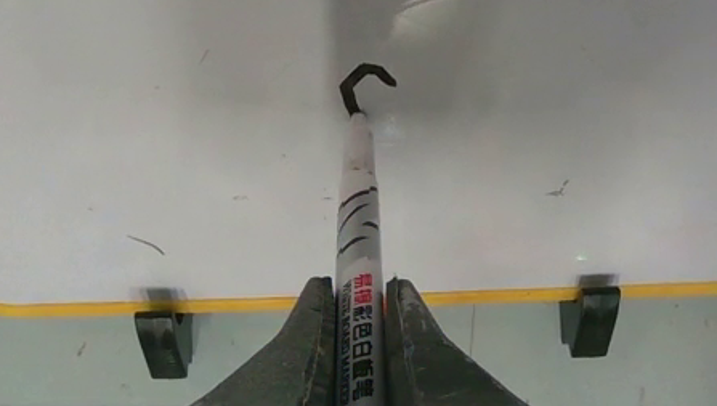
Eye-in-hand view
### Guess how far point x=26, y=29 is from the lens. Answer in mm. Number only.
180

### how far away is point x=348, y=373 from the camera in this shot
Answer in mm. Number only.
92

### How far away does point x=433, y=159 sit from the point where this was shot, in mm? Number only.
209

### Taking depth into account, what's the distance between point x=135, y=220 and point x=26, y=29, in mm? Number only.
68

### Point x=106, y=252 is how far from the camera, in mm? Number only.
232

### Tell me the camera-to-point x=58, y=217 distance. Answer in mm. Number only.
222

